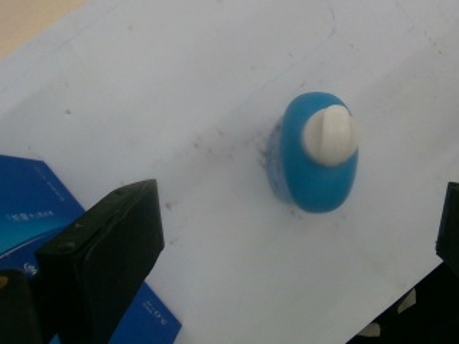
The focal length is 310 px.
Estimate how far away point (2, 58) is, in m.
0.36
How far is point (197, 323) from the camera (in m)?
0.35
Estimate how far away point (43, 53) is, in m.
0.35
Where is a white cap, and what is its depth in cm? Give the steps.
Location: (330, 131)
Opposite edges: (318, 113), (342, 161)
Span in pixels = √((342 - 318)² + (161 - 113)²) = 54 px
Physical span ≈ 3.1 cm
Distance from the camera = focal length × physical span / span in pixels = 310 × 3.1 / 54 = 17.8 cm
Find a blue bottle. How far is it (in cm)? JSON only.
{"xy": [311, 146], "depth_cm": 17.8}
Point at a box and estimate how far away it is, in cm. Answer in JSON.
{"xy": [20, 205], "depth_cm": 25.9}
